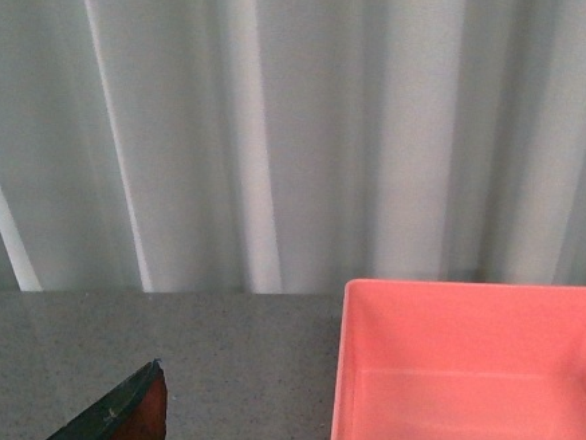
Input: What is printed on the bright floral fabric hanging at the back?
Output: The fabric at the back isn't bright or floral; it is plain pale grey with no visible print.
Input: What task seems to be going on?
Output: It isn't clear from this one photo, but it may involve putting something into the bin or taking something out of it.
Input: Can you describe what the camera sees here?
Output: A coral-red plastic bin sits at the right on a dark grey speckled surface, and it is cut off by the edge of the photo. Pale grey curtain-like fabric hangs in folds behind it. A dark green and reddish-brown pointed piece, probably part of the gripper, pokes in at the lower left.
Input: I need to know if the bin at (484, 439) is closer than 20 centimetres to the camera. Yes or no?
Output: No
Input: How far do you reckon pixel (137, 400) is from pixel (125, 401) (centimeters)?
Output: That's roughly 0.2 centimetres.
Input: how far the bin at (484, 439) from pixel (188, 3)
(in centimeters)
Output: Just about 51.3 centimetres.
